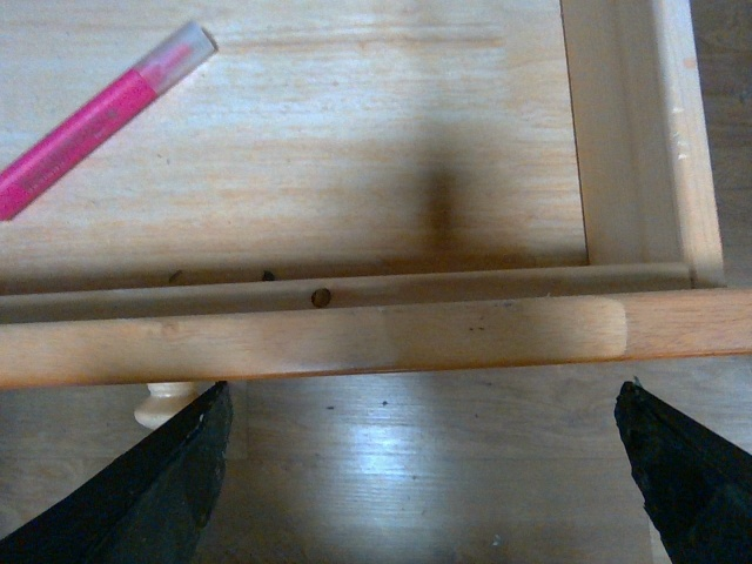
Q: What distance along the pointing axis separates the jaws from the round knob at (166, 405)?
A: Something like 4.3 centimetres.
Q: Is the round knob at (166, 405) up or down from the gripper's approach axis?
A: It's down in the gripper's frame.
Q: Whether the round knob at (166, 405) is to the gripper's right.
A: No.
